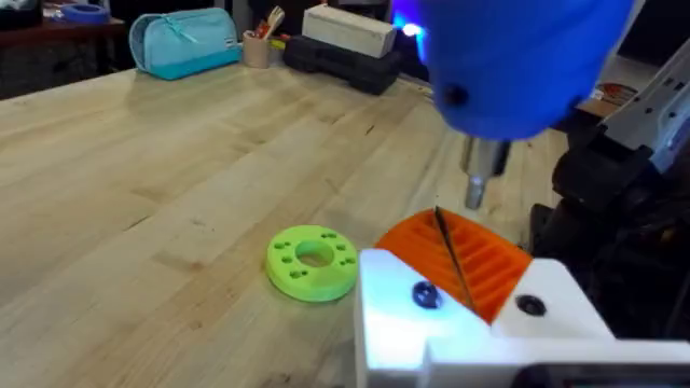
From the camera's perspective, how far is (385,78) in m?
0.805

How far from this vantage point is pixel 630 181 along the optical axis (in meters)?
0.362

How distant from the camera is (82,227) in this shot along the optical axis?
372mm

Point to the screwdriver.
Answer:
(518, 54)

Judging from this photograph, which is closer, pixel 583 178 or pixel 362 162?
pixel 583 178

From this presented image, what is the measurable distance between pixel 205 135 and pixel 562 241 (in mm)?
469

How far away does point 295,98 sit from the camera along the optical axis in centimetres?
71.8

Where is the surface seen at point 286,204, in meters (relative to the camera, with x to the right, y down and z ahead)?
(-0.065, 0.007, 0.459)

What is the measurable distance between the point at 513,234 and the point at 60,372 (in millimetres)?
482

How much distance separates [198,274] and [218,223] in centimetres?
7.2

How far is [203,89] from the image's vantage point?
671 millimetres

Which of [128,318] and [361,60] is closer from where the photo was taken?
[128,318]

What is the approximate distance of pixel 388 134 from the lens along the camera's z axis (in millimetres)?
666

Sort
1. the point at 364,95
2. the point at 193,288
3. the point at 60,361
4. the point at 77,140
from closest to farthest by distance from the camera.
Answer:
the point at 60,361 < the point at 193,288 < the point at 77,140 < the point at 364,95

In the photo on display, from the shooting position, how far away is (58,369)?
0.267 metres

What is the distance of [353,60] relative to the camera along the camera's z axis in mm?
799

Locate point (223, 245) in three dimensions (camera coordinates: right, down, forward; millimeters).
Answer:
(-117, 47, 388)

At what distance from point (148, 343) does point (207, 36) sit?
635mm
